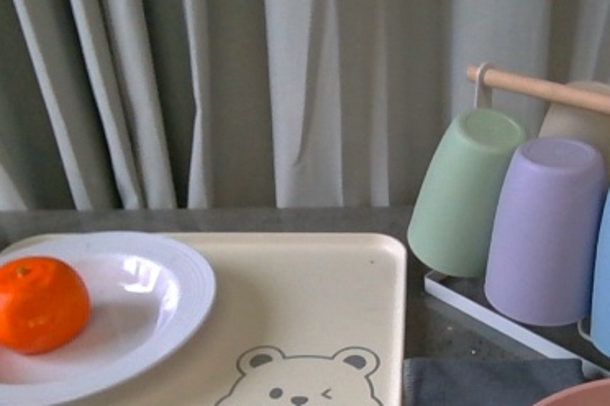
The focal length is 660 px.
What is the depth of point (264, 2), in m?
0.592
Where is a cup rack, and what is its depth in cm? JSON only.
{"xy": [469, 297], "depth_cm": 54.5}
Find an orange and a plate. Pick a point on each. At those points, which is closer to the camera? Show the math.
Orange: at (31, 303), depth ≈ 46.3 cm
Plate: at (151, 284), depth ≈ 54.3 cm
Depths: 46.3 < 54.3
Closer to the camera: orange
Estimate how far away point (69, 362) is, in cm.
48.1
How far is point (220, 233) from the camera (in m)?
0.656
